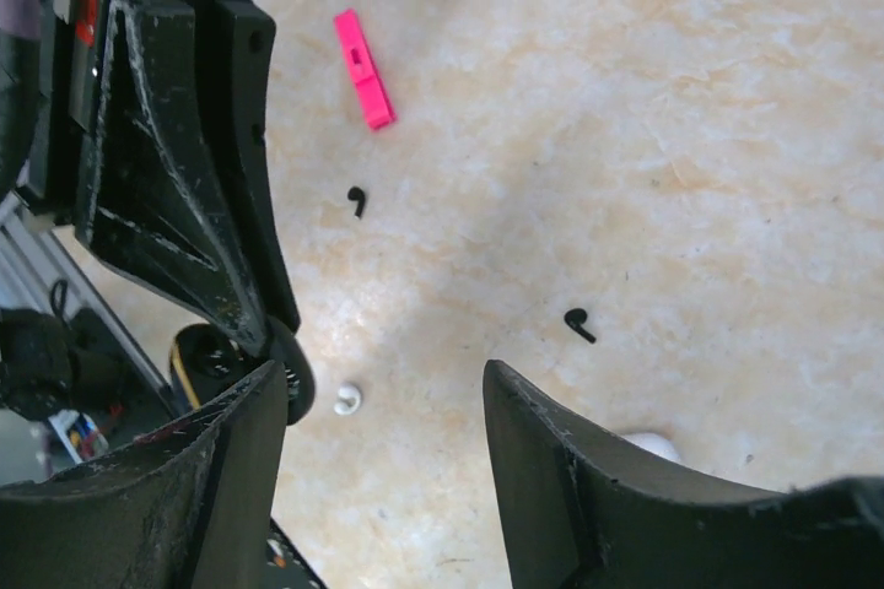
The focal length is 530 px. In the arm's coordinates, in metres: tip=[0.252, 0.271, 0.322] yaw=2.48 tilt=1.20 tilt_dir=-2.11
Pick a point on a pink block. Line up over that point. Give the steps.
Pink block: pixel (378, 113)
Spot straight below the gripper: (506, 436)
Gap right in the image ≈ -0.105 m
Gap up in the image ≈ 0.311 m
Image right, in the arm's axes = (cos(yaw), sin(yaw)) = (cos(2.48), sin(2.48)) = (-0.789, 0.614)
Image up, in the arm's axes = (-sin(yaw), cos(yaw)) = (-0.614, -0.789)
Move = gap right × image right + gap up × image up = -0.105 × (-0.789, 0.614) + 0.311 × (-0.614, -0.789) = (-0.108, -0.310) m
New position = tip + move = (0.252, 0.271) + (-0.108, -0.310) = (0.144, -0.039) m
Distance to move = √((-0.108)² + (-0.310)²) = 0.328 m
Lined up to begin with (within 0.02 m)? 0.328 ≥ 0.02, so no
